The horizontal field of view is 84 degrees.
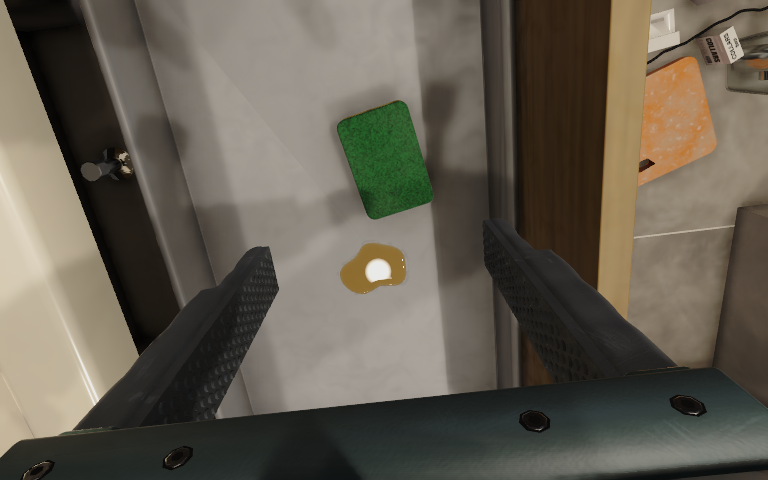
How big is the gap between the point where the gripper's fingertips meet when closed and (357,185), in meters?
0.188

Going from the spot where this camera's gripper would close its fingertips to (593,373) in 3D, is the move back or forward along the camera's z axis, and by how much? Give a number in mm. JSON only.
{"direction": "back", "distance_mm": 113}

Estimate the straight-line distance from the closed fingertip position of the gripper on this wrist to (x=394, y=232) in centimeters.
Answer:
22.8

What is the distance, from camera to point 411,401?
7.6 centimetres

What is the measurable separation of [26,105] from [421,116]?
11.43 inches

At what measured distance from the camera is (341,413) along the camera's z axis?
0.246 feet

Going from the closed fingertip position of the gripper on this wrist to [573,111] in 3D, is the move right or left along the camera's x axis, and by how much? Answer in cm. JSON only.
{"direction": "right", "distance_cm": 10.8}

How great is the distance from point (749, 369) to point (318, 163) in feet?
4.355

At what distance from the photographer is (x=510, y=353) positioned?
0.415 m

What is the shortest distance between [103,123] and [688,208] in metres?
1.306

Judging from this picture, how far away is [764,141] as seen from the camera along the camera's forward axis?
104.6 centimetres

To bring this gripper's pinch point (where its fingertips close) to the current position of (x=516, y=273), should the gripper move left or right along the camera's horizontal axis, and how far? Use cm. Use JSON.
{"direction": "right", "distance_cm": 5.1}

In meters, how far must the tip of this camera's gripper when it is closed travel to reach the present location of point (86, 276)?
0.145

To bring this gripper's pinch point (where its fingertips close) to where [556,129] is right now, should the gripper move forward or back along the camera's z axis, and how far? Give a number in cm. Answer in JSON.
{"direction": "forward", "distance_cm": 5.4}

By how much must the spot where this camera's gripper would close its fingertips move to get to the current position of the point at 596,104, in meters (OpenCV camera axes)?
(0.108, -0.074, 0.001)

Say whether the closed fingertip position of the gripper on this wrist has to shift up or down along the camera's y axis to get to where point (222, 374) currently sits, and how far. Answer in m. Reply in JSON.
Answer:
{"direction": "down", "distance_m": 0.037}

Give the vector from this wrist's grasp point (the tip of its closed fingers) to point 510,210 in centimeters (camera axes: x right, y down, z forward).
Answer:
(11.1, -3.3, 15.3)

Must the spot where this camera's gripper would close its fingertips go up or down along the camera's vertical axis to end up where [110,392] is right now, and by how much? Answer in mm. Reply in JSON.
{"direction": "down", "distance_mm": 31}

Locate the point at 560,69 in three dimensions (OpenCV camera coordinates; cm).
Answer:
(10.2, -9.9, 24.6)

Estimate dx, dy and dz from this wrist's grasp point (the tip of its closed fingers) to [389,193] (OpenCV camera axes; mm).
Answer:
(8, -50, 181)
